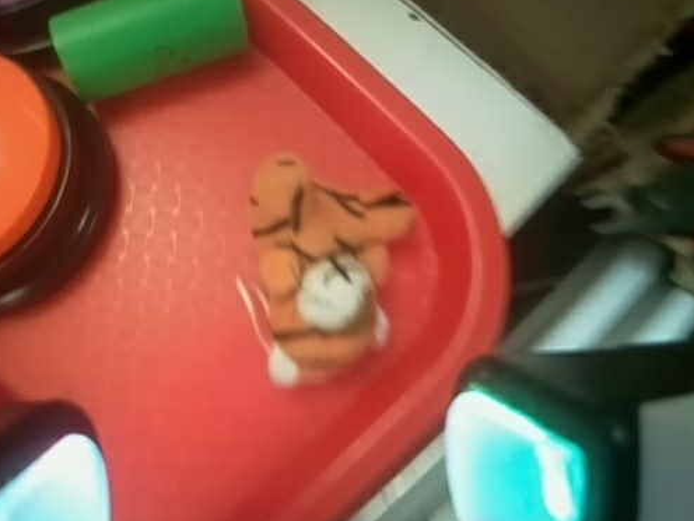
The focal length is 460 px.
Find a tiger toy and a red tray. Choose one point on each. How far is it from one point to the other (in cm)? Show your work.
Tiger toy: at (323, 235), depth ≈ 12.3 cm
Red tray: at (237, 472), depth ≈ 13.7 cm
Gap across the image ≈ 7.4 cm
Depth gap = 13.7 - 12.3 = 1.4 cm
Straight-line distance = √(gap across the image² + depth gap²) = √(7.4² + 1.4²) = 7.5 cm
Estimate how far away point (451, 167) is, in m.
0.141
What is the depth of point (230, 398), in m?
0.142
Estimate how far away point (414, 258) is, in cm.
15.1
